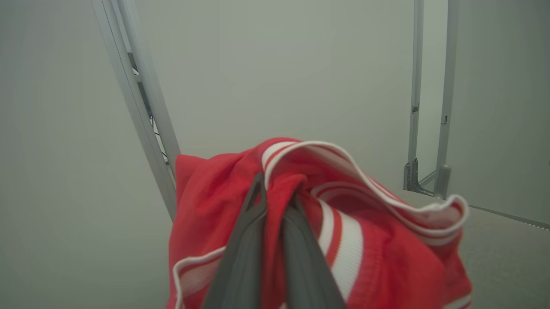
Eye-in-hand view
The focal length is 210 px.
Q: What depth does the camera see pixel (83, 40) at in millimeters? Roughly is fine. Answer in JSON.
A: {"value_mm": 369}
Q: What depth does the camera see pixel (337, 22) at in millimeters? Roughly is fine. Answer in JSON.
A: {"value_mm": 658}
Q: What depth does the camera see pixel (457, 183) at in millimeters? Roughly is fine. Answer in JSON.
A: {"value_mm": 786}
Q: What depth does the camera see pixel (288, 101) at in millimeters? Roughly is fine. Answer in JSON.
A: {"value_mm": 634}
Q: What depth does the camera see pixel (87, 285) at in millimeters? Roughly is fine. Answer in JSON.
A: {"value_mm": 452}
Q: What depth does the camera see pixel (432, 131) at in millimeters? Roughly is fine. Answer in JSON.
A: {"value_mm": 844}
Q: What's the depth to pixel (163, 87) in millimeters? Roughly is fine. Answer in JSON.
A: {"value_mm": 462}
